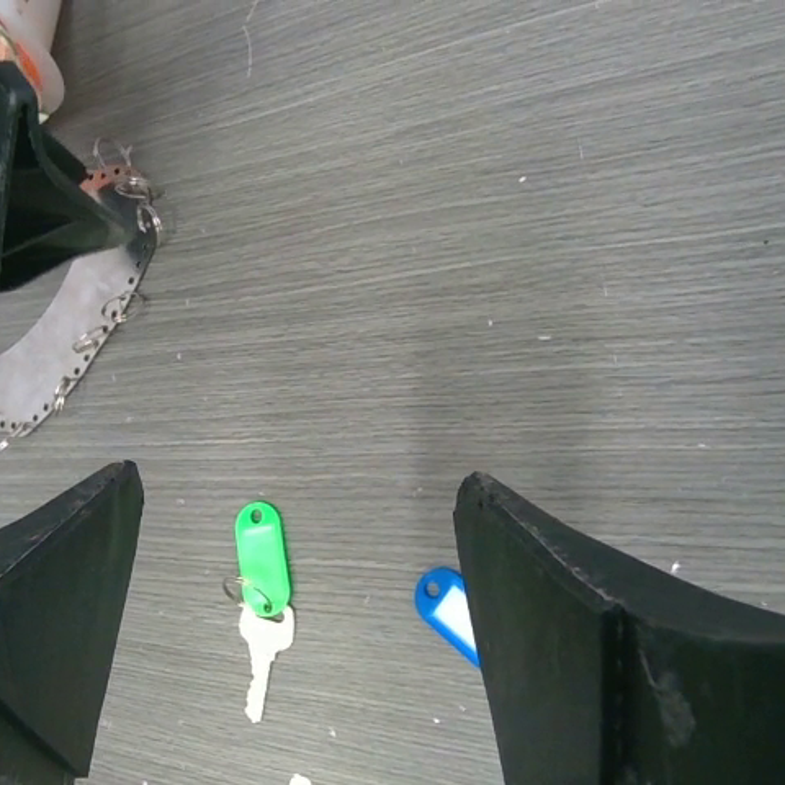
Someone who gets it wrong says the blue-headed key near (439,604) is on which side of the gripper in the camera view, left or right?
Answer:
left
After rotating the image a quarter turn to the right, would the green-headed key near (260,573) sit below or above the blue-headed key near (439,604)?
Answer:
above
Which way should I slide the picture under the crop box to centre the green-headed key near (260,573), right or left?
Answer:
right
